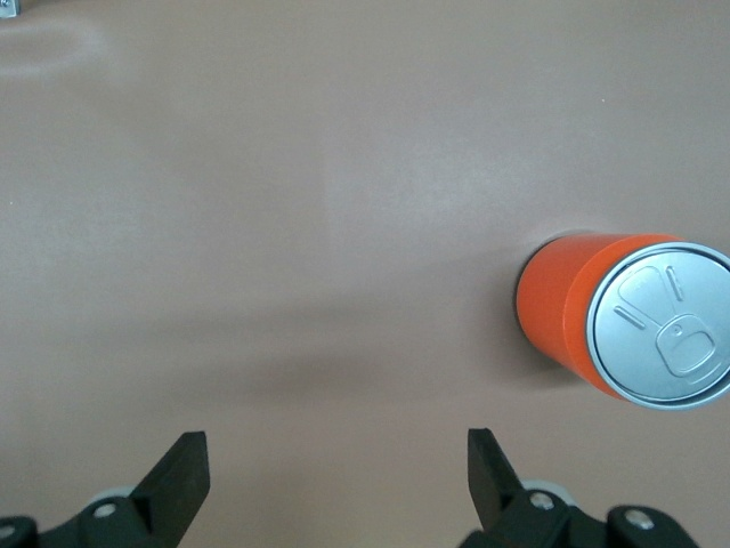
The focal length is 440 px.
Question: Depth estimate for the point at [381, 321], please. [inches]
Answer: Somewhere near 24.6 inches.

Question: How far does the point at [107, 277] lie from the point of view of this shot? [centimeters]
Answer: The point at [107, 277] sits about 62.8 centimeters away.

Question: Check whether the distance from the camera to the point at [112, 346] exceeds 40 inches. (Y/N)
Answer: N

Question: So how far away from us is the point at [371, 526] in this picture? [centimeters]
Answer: Somewhere near 65.7 centimeters.

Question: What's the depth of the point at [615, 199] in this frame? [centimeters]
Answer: It's roughly 59.8 centimeters from the lens.

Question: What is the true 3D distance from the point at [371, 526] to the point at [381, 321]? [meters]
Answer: Roughly 0.314 meters in a straight line.

